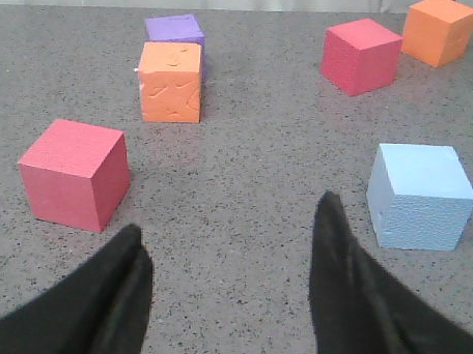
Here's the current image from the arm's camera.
<question>Teleop here, how wide is the dull red cube located at (75, 170) so I can set the jaws? Roughly is fine.</question>
<answer>The real-world width of the dull red cube located at (75, 170) is close to 94 mm.</answer>
